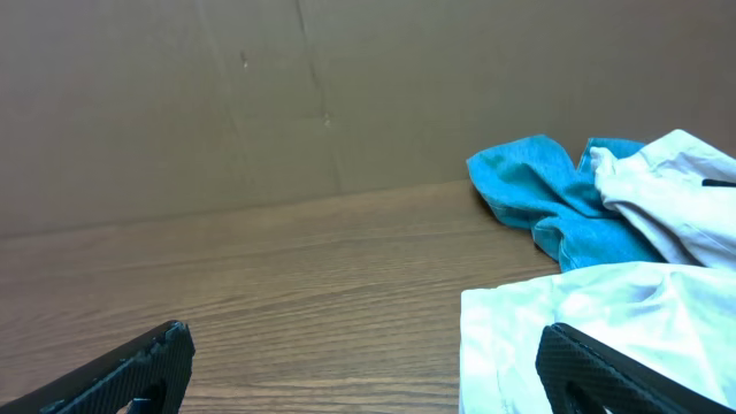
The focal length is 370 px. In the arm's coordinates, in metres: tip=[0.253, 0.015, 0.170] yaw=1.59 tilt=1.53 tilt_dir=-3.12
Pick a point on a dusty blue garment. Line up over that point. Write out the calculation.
Dusty blue garment: pixel (552, 197)
Where the gripper would land: below the picture
Gap right in the picture ~ 0.192 m
Gap up in the picture ~ 0.320 m
Picture right, in the arm's axes = (cos(yaw), sin(yaw)) = (cos(1.59), sin(1.59)) = (-0.019, 1.000)
Picture up, in the arm's axes = (-sin(yaw), cos(yaw)) = (-1.000, -0.019)
Move = gap right * picture right + gap up * picture up = 0.192 * (-0.019, 1.000) + 0.320 * (-1.000, -0.019) = (-0.324, 0.186) m
New position = tip + move = (0.253, 0.015) + (-0.324, 0.186) = (-0.071, 0.201) m
Distance to move = sqrt((-0.324)**2 + 0.186**2) = 0.374 m
Already lined up (within 0.02 m)? 0.374 >= 0.02, so no
